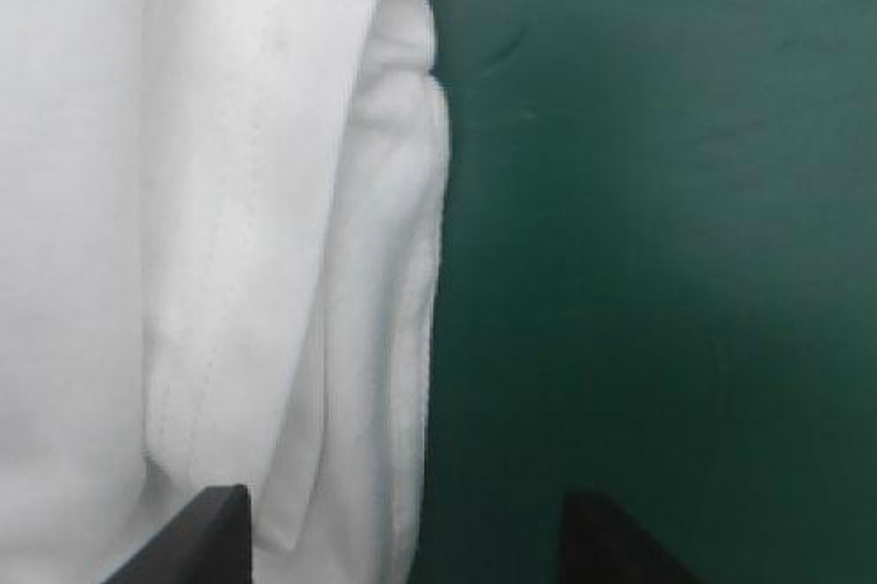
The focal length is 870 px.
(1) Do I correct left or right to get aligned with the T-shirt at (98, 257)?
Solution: Should be left.
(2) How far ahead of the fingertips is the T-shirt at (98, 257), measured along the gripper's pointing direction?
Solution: 0.021 meters in the pointing direction.
